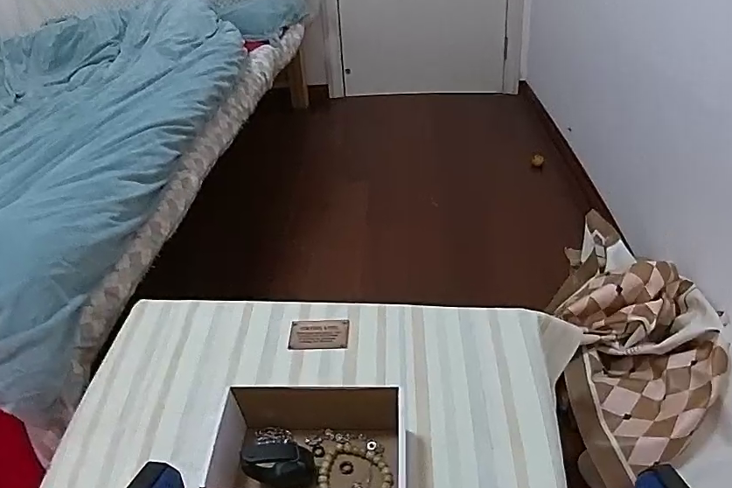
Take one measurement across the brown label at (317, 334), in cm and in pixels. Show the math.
Real size ≈ 7.5 cm
Opposite edges: (290, 335), (349, 333)
Size in pixels = sqrt((349 - 290)^2 + (335 - 333)^2) = 59 px
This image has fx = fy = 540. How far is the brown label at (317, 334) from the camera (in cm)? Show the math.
Depth = focal length * real size / size in pixels = 540 * 7.5 / 59 = 68.6 cm
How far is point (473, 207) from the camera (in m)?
1.719
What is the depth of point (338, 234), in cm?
161.9
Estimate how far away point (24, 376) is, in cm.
55.4
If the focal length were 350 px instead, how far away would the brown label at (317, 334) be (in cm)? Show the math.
Depth = focal length * real size / size in pixels = 350 * 7.5 / 59 = 44.5 cm
